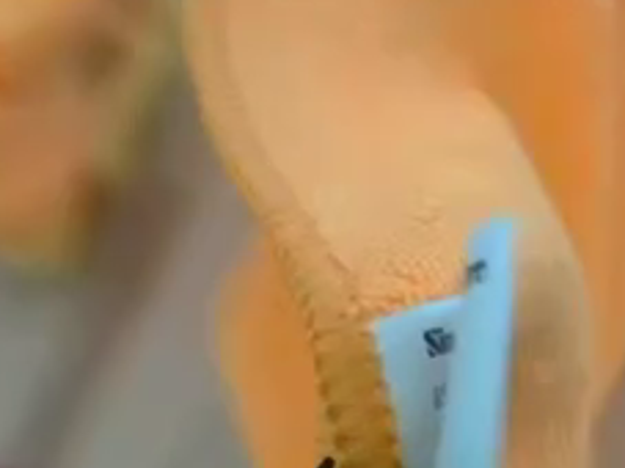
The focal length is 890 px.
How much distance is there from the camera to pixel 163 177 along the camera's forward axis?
403 millimetres

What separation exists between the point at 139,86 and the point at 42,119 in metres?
0.063

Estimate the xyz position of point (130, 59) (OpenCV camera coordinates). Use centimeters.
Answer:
(-8.2, -7.7, 40.6)

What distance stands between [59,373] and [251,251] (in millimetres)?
98

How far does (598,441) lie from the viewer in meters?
0.288

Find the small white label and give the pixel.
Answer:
[469,370]

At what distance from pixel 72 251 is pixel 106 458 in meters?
0.101

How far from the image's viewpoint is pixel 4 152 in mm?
347

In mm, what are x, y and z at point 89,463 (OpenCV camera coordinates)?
(-90, 92, 347)

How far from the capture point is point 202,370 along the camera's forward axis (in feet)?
1.149

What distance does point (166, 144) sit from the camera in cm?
41.2

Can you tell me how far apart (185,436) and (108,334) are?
62 mm

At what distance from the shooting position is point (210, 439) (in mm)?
336

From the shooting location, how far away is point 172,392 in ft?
1.148

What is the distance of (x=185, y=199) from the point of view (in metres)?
0.393
